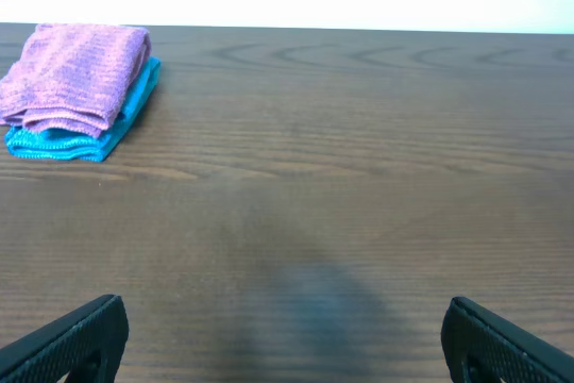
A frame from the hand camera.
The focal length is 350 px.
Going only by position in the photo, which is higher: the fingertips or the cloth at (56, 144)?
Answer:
The cloth at (56, 144).
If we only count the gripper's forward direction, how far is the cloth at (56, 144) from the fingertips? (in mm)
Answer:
227 mm.
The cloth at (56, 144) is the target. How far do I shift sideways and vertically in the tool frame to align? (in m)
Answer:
Left by 0.204 m / down by 0.025 m.
